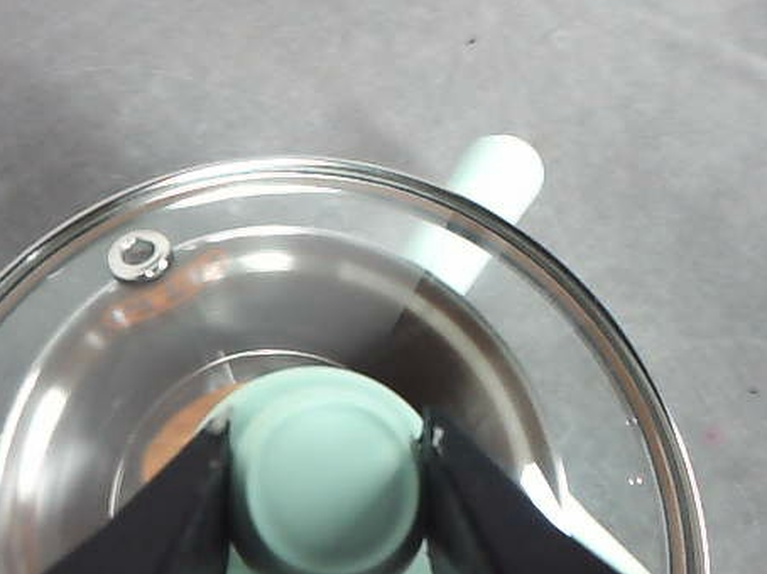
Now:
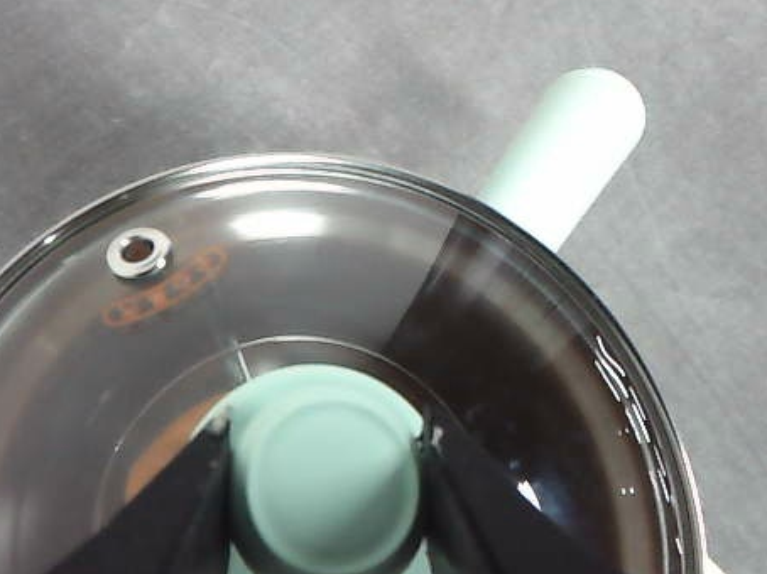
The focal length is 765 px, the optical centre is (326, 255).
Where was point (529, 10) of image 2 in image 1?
[467, 82]
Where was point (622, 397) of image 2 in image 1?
moved
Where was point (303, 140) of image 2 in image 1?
hidden
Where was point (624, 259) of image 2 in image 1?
hidden
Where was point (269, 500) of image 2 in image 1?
moved
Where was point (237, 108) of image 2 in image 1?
hidden
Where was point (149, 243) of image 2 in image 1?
moved
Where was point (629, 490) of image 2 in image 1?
moved
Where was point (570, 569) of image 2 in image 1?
on the gripper
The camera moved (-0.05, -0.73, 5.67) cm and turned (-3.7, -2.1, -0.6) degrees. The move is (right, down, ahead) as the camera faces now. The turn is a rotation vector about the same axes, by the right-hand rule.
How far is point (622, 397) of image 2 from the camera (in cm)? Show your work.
Same point in image 1: it moved, so can't triangulate
Depth by eye ≈ 16.7 cm
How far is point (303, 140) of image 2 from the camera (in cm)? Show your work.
Same point in image 1: hidden, so can't triangulate
Depth by eye ≈ 35.0 cm
